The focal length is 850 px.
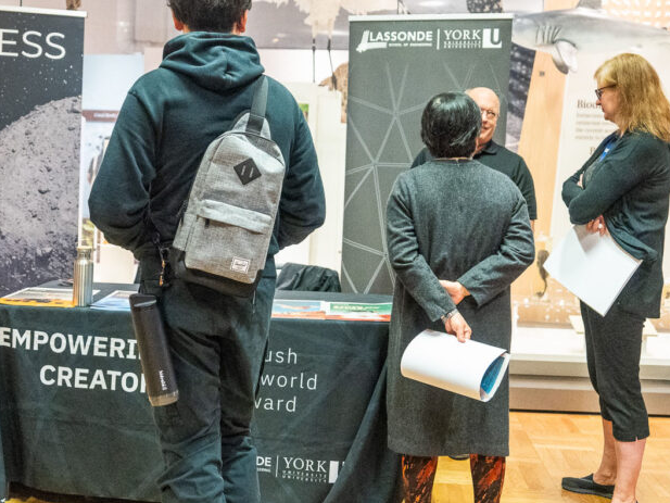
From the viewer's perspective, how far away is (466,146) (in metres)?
2.41

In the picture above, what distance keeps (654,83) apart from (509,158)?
0.72 meters

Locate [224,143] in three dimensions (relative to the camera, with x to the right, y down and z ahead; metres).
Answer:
(-0.22, -0.22, 1.70)

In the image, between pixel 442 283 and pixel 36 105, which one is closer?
pixel 442 283

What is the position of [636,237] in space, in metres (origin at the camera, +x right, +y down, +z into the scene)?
(0.95, -0.05, 2.72)

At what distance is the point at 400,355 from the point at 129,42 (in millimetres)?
2691

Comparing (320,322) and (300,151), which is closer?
(300,151)

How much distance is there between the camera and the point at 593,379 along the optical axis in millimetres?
2924

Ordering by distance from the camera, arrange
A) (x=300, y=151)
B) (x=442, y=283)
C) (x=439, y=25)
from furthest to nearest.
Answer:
(x=439, y=25), (x=442, y=283), (x=300, y=151)

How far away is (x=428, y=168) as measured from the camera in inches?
95.2

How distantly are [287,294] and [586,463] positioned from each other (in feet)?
4.72

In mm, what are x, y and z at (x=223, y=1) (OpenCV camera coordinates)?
(-239, -534, 1785)

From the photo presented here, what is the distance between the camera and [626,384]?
109 inches

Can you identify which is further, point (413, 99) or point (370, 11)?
point (370, 11)

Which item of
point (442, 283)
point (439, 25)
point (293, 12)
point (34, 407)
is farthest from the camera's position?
point (293, 12)

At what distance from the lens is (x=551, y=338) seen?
4.54 metres

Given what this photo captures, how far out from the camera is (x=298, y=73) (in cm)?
444

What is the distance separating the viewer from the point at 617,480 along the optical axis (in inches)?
116

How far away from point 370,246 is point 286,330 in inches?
41.0

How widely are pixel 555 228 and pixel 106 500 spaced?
8.74 feet

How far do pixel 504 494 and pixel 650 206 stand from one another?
3.92ft

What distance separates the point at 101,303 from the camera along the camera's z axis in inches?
114

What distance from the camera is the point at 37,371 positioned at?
282cm
